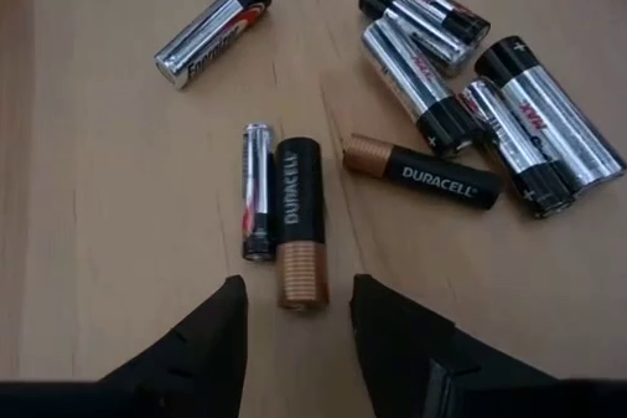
[request] Suppose the slim battery at (449, 129) moved straight down the image without any sideways drift. Would it end up in the left half of the frame?
[A] yes
[B] no
[reply] [B] no
[request] Which half of the photo would you search to find the slim battery at (449, 129), left or right?
[A] right
[B] left
[reply] [A] right
